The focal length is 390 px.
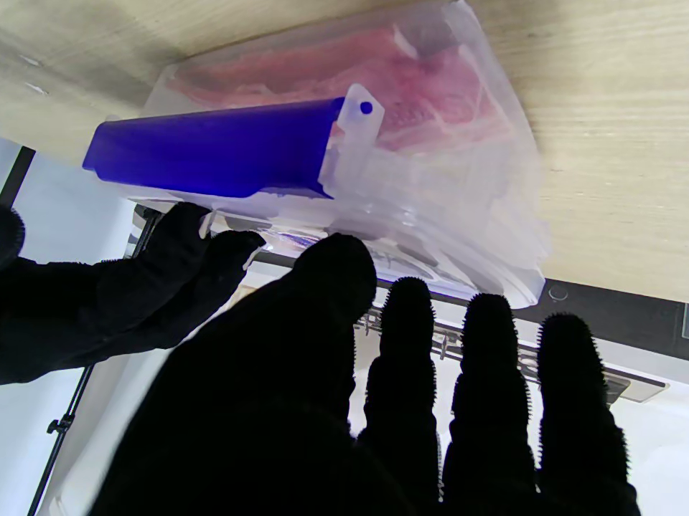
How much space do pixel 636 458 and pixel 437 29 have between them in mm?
470

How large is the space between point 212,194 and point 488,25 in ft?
0.321

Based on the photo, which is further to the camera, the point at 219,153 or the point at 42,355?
the point at 42,355

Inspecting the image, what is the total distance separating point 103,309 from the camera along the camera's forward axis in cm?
16.2

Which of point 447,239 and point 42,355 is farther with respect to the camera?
point 42,355

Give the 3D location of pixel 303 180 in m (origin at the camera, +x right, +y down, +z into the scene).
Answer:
(-0.009, -0.017, 0.088)

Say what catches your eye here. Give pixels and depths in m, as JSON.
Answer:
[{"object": "lid", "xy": [451, 215], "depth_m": 0.103}]

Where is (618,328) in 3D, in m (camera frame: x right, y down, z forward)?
(0.309, 0.080, 0.428)

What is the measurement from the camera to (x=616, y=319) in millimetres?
431

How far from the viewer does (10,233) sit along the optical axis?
122 millimetres

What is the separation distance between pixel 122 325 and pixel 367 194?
0.442ft

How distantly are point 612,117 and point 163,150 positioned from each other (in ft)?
0.547

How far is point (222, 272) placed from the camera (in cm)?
19.3

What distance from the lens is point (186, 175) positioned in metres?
0.117

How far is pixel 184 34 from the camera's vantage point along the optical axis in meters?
0.177

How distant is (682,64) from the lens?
0.383 feet

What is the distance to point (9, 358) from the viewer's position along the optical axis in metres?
0.164
